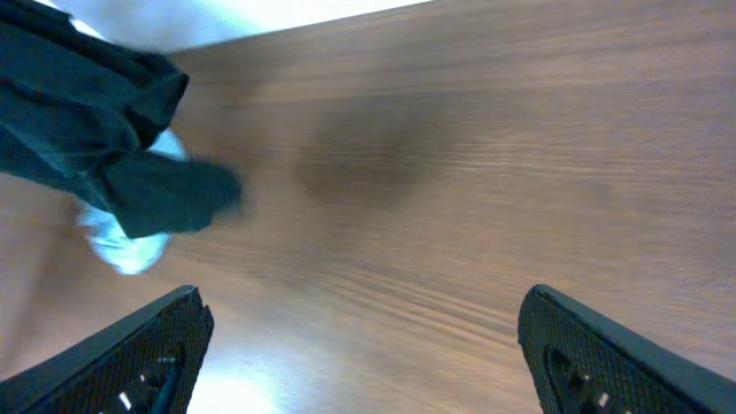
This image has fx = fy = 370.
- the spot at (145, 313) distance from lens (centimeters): 7.4
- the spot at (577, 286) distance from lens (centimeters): 32.4
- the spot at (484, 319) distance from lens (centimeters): 35.2
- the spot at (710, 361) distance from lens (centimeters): 26.9
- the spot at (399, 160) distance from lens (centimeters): 45.6
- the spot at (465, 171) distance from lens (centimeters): 41.0
